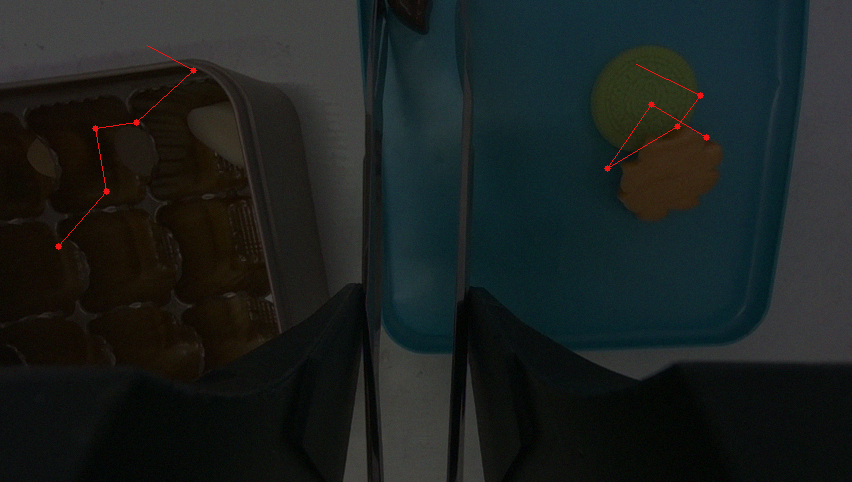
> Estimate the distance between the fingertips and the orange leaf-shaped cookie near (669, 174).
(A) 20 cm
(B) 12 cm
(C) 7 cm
B
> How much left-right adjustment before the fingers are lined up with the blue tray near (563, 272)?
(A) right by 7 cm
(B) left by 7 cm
A
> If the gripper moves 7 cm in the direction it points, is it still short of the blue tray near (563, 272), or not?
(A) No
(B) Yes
A
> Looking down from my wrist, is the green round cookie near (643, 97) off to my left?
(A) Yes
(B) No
B
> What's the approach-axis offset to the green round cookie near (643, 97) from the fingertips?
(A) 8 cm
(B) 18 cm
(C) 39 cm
A
